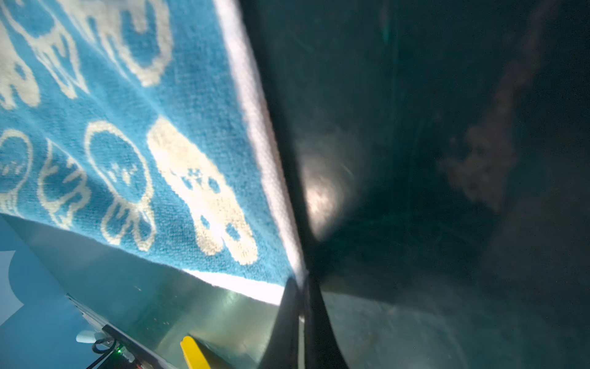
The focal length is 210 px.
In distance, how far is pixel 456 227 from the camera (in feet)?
0.192

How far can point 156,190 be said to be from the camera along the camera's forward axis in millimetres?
106

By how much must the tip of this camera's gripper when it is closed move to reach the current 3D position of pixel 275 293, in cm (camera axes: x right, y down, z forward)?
(-0.9, 0.6, 1.0)

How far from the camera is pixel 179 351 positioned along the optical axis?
0.260 m

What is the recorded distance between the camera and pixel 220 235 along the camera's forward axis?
4.02 inches

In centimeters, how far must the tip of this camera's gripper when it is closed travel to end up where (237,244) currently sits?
3.3

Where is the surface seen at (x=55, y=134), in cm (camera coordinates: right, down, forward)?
(-13.6, -2.1, 11.7)

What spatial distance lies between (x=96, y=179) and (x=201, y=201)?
3.51 inches

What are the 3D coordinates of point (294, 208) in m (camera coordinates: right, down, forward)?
(0.000, 0.012, 0.080)

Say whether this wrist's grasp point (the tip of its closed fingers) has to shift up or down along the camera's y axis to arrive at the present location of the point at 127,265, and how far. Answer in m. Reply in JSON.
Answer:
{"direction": "down", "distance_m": 0.032}

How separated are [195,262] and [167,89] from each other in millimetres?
90

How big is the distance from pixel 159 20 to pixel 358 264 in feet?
0.330

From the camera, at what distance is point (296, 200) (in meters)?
0.078

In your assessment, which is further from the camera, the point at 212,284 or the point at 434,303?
the point at 212,284

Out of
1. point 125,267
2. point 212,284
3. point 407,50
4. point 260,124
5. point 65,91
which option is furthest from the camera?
point 125,267

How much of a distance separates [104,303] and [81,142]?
1.167 feet

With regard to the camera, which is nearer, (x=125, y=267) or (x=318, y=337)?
(x=318, y=337)

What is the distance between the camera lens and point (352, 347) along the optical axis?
0.104 m

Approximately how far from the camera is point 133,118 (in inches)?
3.32

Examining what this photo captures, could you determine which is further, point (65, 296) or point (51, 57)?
point (65, 296)

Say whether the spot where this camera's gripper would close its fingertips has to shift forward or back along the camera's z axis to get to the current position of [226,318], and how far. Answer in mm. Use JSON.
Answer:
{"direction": "forward", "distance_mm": 59}

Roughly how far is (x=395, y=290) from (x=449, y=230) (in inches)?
1.25

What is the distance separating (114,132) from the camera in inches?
3.81

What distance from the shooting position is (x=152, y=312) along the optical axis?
0.234 meters

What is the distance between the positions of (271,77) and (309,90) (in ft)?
0.041

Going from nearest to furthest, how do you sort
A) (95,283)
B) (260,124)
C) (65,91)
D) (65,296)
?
(260,124)
(65,91)
(95,283)
(65,296)

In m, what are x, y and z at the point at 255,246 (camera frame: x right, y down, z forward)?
(-0.018, 0.031, 0.094)
